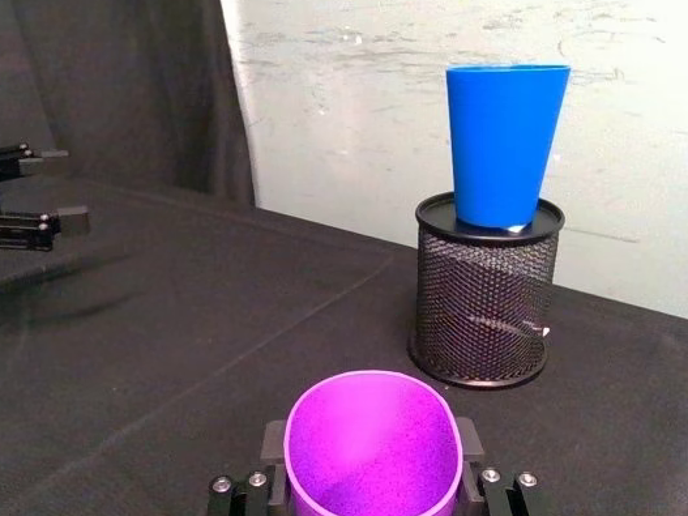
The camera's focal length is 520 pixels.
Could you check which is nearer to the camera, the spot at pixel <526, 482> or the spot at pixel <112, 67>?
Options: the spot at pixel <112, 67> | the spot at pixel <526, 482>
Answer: the spot at pixel <526, 482>
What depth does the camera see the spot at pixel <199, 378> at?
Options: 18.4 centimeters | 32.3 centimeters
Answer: 32.3 centimeters
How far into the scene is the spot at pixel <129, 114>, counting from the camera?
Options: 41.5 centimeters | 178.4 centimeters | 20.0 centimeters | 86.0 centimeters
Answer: 86.0 centimeters
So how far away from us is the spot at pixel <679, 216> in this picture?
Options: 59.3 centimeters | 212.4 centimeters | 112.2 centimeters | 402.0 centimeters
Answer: 59.3 centimeters
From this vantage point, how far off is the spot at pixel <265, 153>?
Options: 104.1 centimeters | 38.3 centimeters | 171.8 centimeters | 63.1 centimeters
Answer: 104.1 centimeters
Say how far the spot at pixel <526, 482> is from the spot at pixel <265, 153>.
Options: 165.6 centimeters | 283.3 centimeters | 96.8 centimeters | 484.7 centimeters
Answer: 96.8 centimeters
